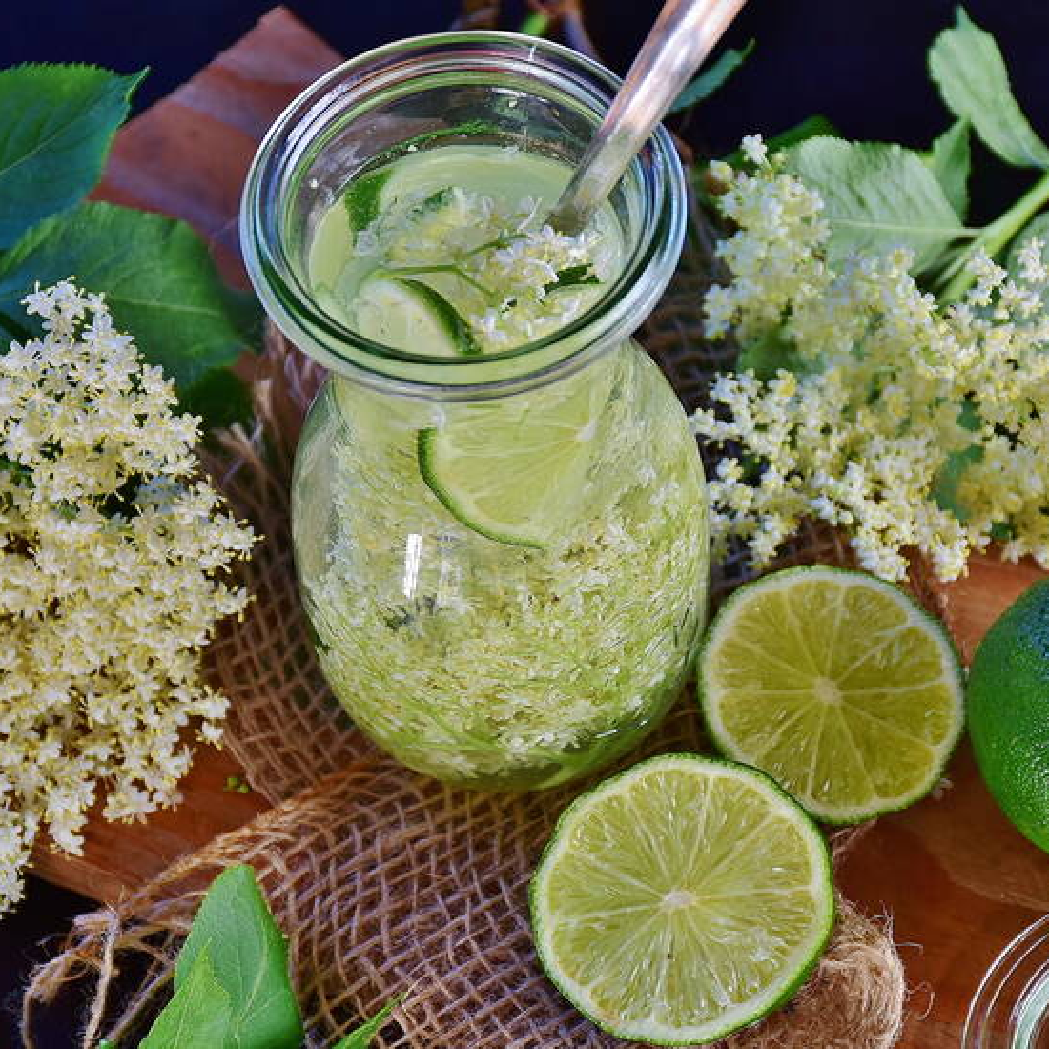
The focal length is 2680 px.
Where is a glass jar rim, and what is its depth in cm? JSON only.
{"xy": [391, 84], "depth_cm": 42.5}
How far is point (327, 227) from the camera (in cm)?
42.5
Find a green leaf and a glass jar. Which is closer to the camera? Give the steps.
Green leaf: at (130, 283), depth: about 49.3 cm
Glass jar: at (475, 433), depth: about 40.7 cm
Compare the depths: 40.7 < 49.3
Answer: glass jar
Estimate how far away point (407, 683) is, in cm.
44.4
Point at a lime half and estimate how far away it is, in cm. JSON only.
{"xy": [834, 691], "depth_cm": 48.2}
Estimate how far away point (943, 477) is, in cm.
50.4
